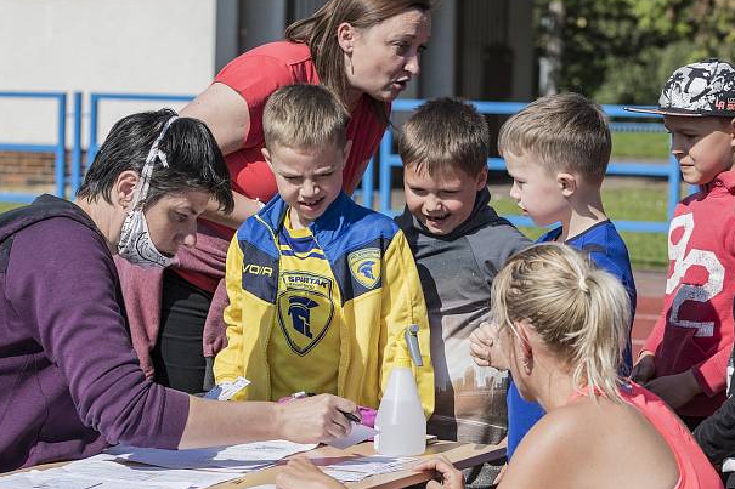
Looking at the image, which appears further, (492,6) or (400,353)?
(492,6)

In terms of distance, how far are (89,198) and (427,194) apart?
113 centimetres

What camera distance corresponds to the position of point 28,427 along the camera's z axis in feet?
11.0

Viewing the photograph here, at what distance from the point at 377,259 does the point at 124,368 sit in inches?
39.1

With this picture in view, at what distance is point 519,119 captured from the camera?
401 cm

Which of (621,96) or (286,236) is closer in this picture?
(286,236)

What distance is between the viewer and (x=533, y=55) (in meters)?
25.1

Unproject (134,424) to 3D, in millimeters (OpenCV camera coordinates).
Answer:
(-511, 394, 3216)

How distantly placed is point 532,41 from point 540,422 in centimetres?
2212

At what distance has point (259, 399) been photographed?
4.01m

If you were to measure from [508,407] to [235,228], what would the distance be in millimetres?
988

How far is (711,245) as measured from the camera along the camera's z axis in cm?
403

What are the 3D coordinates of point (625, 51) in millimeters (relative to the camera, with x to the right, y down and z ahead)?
(6208, -4657, 35172)

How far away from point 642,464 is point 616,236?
1245 millimetres

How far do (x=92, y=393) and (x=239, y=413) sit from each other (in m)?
0.38

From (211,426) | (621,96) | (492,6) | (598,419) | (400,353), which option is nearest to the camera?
(598,419)

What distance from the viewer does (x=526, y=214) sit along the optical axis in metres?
4.05

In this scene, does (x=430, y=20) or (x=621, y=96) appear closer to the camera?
(x=430, y=20)

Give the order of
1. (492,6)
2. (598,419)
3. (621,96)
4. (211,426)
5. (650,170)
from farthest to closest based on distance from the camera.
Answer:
(621,96)
(492,6)
(650,170)
(211,426)
(598,419)

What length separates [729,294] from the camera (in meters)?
3.97

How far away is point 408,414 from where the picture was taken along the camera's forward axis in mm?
3580

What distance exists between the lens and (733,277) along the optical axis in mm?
3985

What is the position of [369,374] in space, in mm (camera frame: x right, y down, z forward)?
(7, 357, 4015)
